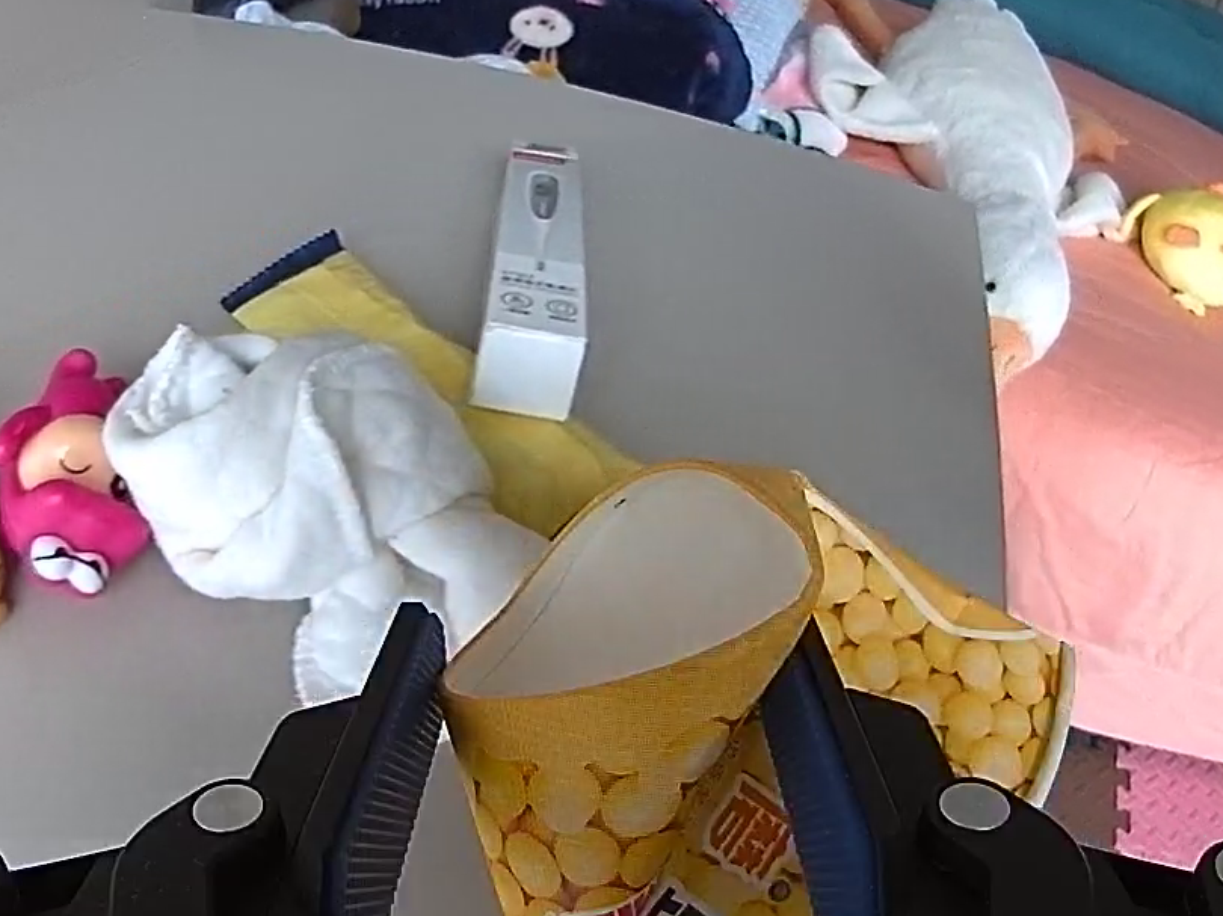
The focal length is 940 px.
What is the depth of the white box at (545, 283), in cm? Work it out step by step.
Actual span ≈ 2.7 cm
Edge pixels: (489, 275), (586, 289)
Span in the image = √((586 − 489)² + (289 − 275)²) = 98 px
Depth = focal length × actual span ÷ span in the image = 940 × 2.7 ÷ 98 = 25.9 cm
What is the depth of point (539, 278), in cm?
25.9
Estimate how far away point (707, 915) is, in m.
0.103
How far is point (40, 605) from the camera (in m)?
0.201
